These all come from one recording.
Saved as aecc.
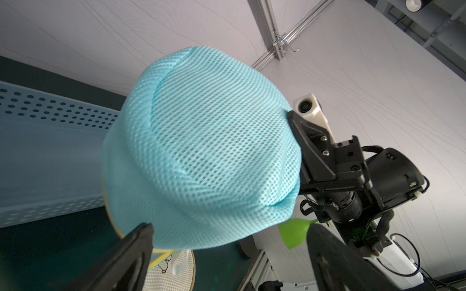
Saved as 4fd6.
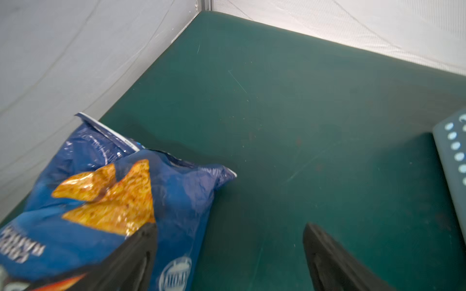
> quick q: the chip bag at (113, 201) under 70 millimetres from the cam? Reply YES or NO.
NO
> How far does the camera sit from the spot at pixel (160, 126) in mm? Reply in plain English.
Approximately 208 millimetres.
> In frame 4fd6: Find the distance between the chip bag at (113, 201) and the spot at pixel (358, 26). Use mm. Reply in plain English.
My estimate is 464 millimetres.
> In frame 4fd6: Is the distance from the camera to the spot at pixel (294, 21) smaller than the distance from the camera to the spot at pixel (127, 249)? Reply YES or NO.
NO
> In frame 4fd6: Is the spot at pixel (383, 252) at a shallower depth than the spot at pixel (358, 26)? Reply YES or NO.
YES
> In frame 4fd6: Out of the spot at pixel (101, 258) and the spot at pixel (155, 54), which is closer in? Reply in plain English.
The spot at pixel (101, 258).
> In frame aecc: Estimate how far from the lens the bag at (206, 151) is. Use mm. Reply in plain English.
Looks like 105 millimetres.
